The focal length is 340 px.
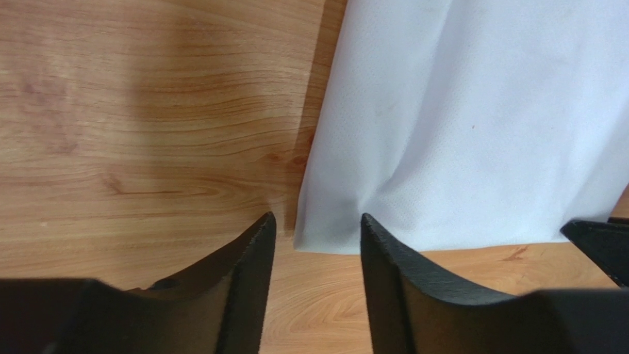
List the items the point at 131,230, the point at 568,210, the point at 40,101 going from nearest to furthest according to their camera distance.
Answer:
the point at 40,101 < the point at 131,230 < the point at 568,210

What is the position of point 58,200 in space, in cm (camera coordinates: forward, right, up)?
(11.7, -9.0, -0.8)

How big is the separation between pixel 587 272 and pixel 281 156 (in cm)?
32.8

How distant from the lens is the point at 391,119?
0.477 feet

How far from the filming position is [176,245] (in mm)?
141

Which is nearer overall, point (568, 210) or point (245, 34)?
point (245, 34)

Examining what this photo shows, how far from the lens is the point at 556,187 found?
0.211m

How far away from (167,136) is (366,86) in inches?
3.09

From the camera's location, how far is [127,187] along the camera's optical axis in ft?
0.406

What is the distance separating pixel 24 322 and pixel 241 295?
0.059 metres

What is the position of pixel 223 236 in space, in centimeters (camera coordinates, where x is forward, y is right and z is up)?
(14.7, -4.0, -2.6)

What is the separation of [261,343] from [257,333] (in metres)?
0.085

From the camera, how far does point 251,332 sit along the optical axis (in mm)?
100

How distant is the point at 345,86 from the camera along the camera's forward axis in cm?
13.3

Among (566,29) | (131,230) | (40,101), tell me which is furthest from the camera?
(566,29)

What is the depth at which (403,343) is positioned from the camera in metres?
0.074

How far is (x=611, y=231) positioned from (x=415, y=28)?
0.653ft

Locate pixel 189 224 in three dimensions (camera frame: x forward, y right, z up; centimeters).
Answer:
(13.9, -5.2, -2.0)

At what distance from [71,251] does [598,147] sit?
290mm

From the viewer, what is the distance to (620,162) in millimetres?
227

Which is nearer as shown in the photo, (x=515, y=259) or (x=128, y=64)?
(x=128, y=64)

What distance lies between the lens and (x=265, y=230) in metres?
0.123

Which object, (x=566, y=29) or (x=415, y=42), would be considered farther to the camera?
(x=566, y=29)
